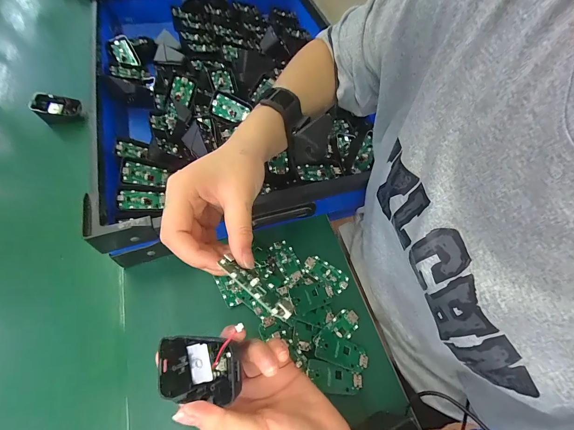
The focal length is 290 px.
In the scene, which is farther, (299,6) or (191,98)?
(299,6)

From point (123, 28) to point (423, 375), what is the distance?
91.4cm

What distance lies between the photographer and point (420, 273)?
257 millimetres

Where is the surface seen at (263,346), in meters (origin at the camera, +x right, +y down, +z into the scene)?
(-0.017, 0.098, 0.216)

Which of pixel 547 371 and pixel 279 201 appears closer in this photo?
pixel 547 371

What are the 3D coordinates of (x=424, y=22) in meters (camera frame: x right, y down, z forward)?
(0.115, -0.160, 0.241)

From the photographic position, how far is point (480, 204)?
207 millimetres

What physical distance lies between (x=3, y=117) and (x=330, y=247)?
1031 mm

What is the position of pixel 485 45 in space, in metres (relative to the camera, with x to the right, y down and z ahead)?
(0.133, -0.114, 0.194)

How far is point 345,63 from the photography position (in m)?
0.335

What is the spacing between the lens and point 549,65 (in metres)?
0.160

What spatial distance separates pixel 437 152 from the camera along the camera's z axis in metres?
0.229

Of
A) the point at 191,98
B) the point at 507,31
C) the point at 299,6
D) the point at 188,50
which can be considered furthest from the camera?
the point at 299,6

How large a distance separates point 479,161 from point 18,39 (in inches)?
52.26

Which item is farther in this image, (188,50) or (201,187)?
(188,50)

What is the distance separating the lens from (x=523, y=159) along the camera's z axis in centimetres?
17.2

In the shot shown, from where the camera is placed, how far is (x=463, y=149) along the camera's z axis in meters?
0.213

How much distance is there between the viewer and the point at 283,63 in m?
0.594

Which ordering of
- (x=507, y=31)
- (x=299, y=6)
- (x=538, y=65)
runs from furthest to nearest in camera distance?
(x=299, y=6) → (x=507, y=31) → (x=538, y=65)

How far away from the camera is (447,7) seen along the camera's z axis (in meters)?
0.220

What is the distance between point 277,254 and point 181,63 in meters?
0.437

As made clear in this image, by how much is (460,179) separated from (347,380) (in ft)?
0.830

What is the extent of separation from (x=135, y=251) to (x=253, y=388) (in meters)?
0.234
